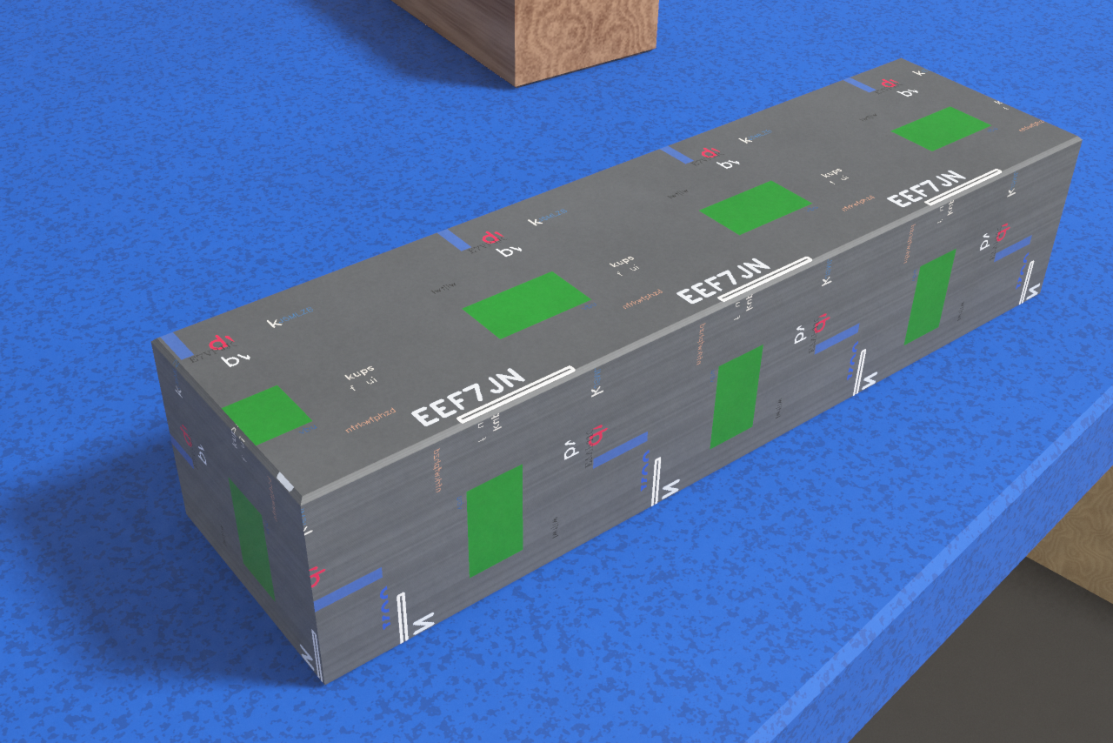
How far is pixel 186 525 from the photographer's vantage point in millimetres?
239

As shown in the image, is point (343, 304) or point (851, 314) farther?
point (851, 314)

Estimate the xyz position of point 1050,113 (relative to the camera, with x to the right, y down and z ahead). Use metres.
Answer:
(0.135, -0.071, 0.372)

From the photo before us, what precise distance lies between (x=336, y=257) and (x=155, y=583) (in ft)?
0.34

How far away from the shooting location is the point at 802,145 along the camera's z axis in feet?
0.89

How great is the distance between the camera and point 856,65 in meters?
0.40

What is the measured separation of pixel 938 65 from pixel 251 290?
0.706 ft

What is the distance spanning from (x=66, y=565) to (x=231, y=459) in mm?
47

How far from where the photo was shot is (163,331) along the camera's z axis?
11.23 inches

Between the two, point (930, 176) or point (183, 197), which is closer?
point (930, 176)

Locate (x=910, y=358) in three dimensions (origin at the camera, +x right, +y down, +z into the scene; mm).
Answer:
(72, -3, 278)

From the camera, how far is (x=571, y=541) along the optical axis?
0.23 metres

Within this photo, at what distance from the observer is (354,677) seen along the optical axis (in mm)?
213

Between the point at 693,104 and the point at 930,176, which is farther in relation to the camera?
the point at 693,104

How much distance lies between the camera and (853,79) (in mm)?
296

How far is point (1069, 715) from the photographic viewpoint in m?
1.16

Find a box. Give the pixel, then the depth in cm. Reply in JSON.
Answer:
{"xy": [595, 349], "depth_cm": 21.6}
